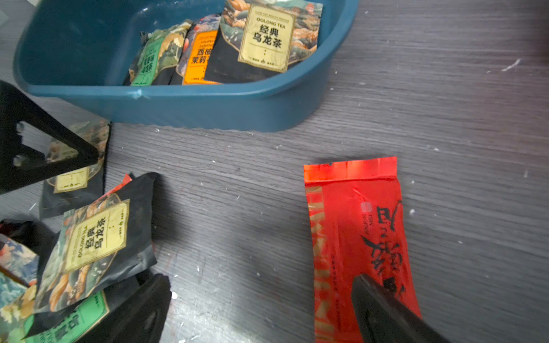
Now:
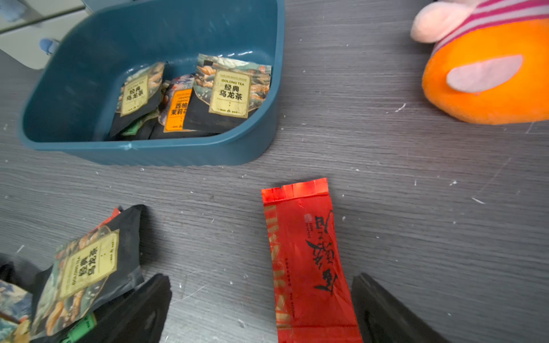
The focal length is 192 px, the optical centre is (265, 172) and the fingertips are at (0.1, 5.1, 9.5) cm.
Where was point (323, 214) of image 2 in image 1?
[389, 205]
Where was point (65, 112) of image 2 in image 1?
[69, 54]
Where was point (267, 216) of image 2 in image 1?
[310, 199]
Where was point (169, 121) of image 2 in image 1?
[190, 71]
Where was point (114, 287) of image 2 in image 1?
[122, 267]
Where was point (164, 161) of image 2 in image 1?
[182, 119]
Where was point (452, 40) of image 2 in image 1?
out of view
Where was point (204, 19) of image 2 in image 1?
out of view
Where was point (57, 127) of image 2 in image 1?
[59, 71]
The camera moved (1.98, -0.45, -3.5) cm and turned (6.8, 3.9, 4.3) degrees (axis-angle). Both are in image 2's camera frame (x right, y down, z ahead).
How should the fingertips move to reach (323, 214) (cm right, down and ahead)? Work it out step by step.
Same point in image 1: (389, 205)
Lens distortion: small
Corrected for the turn = (389, 205) rotated by (-6.8, -3.9, -4.3) degrees = (377, 218)
Shift in x = 377 − 323 = 54 px
Pixels from centre = 377 − 265 = 112 px
Depth = (focal length × move right − pixels from centre × move ahead) ÷ shift = (192 × 1.98 − 112 × (-3.5)) ÷ 54 = (380.16 − (-392)) ÷ 54 = 772.16 ÷ 54 = 14.3 cm
Right of the camera ≈ 4.3 cm
Down from the camera ≈ 2.9 cm
Offset = (right, down, depth) − fingertips = (4.3, 2.9, 14.3) − (0.1, 5.1, 9.5) = (4.2, -2.2, 4.8) cm
Between the fingers? no
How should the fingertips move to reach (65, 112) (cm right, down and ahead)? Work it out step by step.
Same point in image 1: (69, 54)
Lens distortion: small, but non-square pixels can throw off triangulation
Depth ≈ 19.9 cm
Right of the camera ≈ -20.7 cm
Down from the camera ≈ -5.8 cm
Offset = (right, down, depth) − fingertips = (-20.7, -5.8, 19.9) − (0.1, 5.1, 9.5) = (-20.8, -10.9, 10.4) cm
Between the fingers? no
